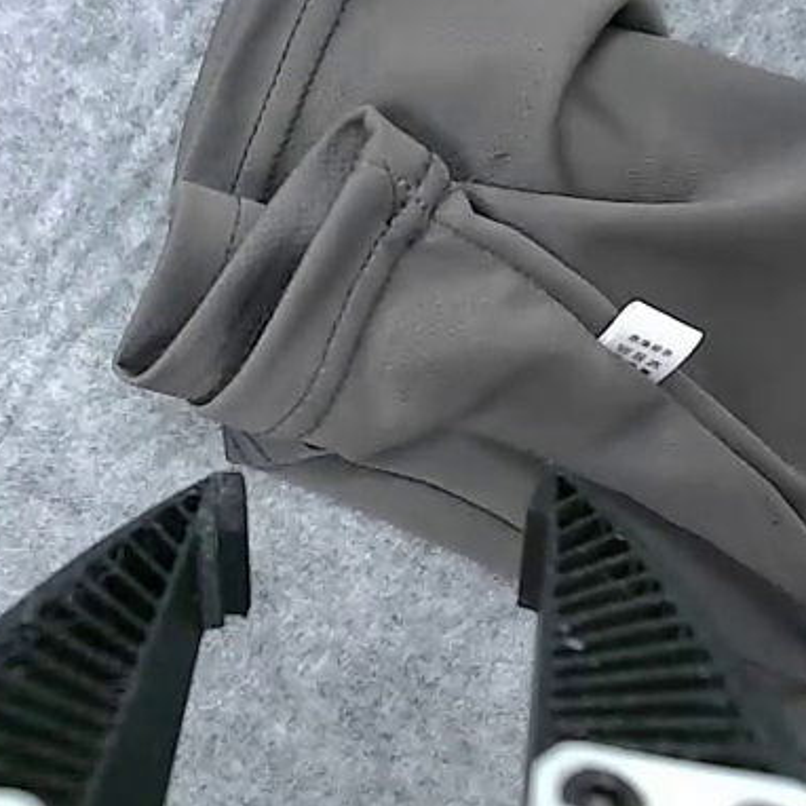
Input: Quick check: width of the white label (mm)? Number only.
Output: 11
Input: I'd like the distance from the camera to the white label. (Unit: mm) Number only.
Output: 177
